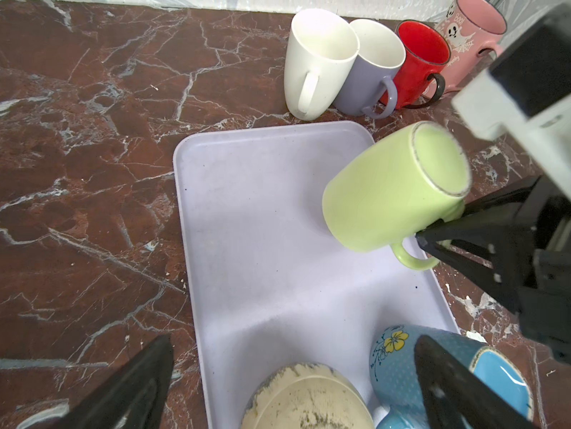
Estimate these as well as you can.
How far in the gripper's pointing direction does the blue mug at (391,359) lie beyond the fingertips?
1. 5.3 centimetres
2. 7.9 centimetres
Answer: 2
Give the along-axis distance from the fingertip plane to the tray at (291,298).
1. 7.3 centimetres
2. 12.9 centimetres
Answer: 2
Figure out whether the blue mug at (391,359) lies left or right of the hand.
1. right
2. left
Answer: 1
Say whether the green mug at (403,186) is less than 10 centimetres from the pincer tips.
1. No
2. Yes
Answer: 1
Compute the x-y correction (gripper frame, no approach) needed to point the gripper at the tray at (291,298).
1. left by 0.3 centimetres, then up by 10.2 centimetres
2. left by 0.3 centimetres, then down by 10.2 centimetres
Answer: 2
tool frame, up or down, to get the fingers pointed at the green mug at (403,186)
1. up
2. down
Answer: 1
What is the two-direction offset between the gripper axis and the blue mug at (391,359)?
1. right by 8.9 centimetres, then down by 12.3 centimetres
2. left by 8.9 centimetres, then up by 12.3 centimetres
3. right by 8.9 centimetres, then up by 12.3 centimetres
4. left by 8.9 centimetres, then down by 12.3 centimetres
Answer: 1
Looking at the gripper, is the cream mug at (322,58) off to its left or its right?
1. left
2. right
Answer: 2
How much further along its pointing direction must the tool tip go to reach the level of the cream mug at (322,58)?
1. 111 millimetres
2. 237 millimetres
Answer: 2
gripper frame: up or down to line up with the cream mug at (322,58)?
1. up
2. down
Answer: 1
